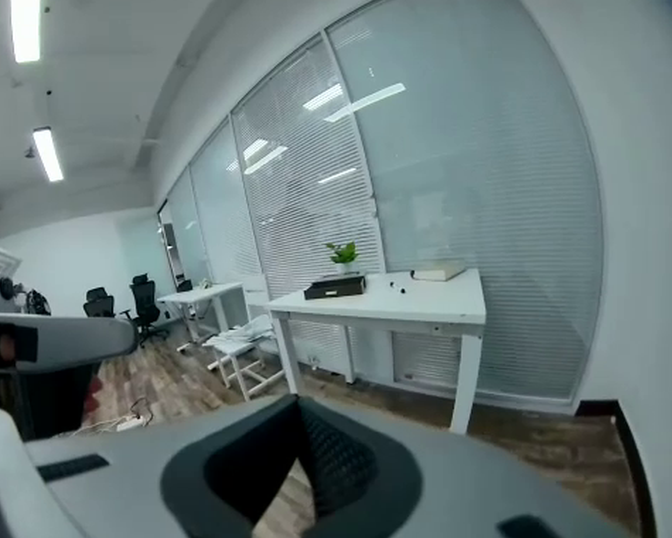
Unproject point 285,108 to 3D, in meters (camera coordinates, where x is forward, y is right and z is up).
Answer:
(1.342, -0.327, 1.172)

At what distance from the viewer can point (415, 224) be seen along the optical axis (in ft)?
3.57

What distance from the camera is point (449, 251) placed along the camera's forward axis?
1.02 metres

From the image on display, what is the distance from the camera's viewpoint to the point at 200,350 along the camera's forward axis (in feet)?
7.12

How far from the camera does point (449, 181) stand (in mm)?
959

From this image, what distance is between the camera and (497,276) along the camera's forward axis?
0.91m

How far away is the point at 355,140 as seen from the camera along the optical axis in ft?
3.76

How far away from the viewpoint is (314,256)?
1475 millimetres

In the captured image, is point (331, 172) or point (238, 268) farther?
point (238, 268)

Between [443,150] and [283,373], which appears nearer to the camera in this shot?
[443,150]

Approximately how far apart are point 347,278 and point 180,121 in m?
3.11

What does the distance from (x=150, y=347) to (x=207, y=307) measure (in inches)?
44.93

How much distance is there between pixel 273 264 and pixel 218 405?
47.21 inches

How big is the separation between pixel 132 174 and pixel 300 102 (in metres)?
3.96

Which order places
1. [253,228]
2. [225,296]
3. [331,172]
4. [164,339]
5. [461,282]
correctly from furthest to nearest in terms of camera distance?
[164,339]
[225,296]
[253,228]
[331,172]
[461,282]

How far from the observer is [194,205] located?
7.519ft

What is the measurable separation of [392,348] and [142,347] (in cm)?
356.8

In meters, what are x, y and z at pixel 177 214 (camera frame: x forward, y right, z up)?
(2.659, -2.339, 0.892)

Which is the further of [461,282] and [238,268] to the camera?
[238,268]

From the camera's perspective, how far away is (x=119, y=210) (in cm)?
265.1

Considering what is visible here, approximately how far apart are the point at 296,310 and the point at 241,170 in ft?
5.00

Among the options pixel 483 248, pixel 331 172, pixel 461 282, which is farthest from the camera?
pixel 331 172

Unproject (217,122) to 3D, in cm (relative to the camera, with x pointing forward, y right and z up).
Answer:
(171.3, -110.6, 149.2)
